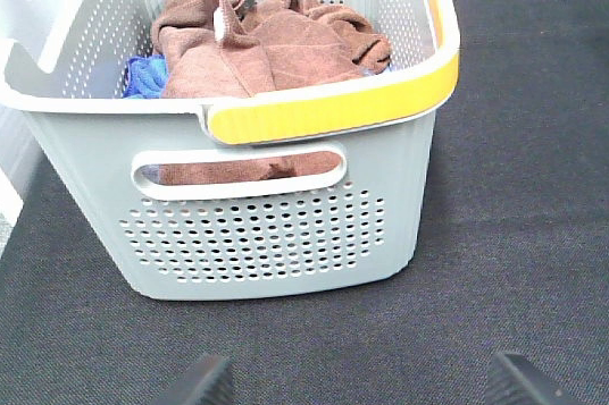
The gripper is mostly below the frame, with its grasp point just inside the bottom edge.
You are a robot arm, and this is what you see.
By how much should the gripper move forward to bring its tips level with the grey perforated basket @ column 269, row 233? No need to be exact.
25cm
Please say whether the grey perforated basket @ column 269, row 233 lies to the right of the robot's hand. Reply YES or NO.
NO
